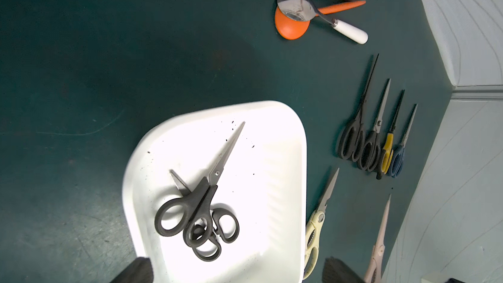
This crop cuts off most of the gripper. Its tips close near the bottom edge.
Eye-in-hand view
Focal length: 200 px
Tell me whether the jaws would still fall short of the large black scissors located at (196, 222) once pushed 5 cm along their axis. (Y/N) Y.
On which side, left or right, of the fingers is the large black scissors located at (196, 222)? Left.
